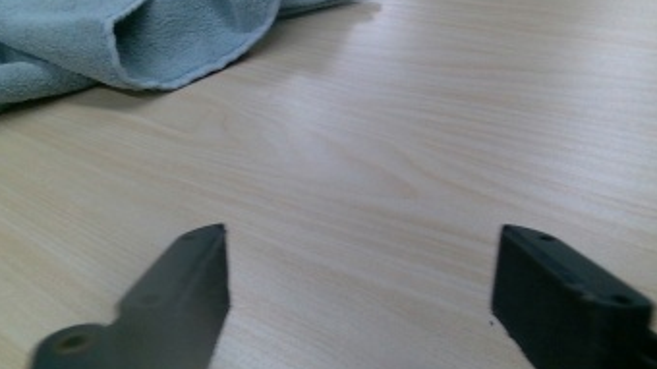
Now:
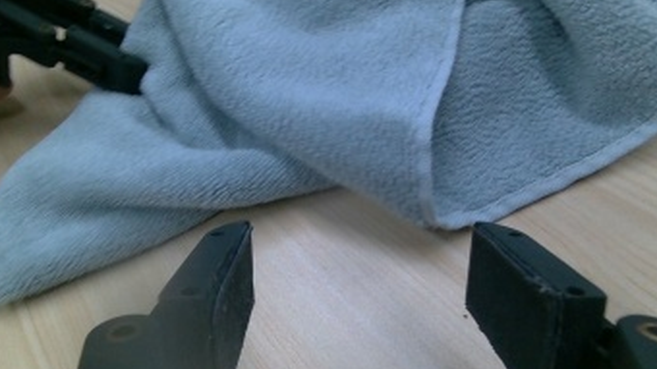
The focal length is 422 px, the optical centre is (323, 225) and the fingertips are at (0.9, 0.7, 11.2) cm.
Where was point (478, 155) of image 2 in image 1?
[174, 57]
